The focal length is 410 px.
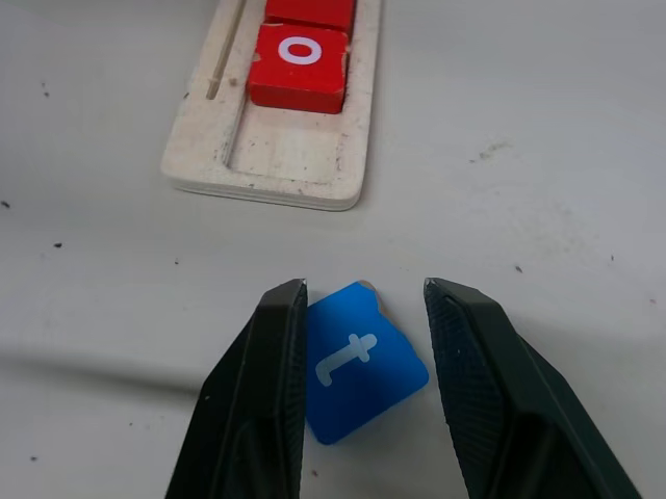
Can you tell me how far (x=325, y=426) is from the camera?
0.091 m

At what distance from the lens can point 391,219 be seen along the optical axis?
12.2 cm

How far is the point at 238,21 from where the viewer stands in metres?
0.150

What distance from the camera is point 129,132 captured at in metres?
0.130

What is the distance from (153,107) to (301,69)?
0.166 feet

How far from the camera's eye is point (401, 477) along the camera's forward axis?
0.088 metres

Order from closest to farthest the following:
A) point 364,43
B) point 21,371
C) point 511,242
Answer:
point 21,371
point 511,242
point 364,43

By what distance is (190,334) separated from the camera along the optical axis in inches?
4.08

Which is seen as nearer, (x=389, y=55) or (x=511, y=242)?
(x=511, y=242)

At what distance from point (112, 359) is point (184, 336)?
0.018m

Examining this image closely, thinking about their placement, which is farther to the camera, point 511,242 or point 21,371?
point 511,242

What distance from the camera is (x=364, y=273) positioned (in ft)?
0.373

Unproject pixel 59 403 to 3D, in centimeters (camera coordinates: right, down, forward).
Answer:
(-6.3, 3.6, 9.5)

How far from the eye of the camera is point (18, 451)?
0.297ft

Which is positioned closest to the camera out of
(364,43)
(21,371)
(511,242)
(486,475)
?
(486,475)

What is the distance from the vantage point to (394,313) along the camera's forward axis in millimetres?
109

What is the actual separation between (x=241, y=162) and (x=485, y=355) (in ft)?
0.296

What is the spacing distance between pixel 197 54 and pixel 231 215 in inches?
2.79

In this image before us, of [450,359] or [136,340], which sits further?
[136,340]

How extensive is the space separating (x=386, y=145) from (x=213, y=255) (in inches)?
2.58

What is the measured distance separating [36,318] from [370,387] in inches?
3.38

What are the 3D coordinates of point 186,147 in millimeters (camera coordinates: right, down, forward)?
(-43, -31, 123)

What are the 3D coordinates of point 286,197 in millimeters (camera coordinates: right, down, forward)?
(-12, -15, 120)
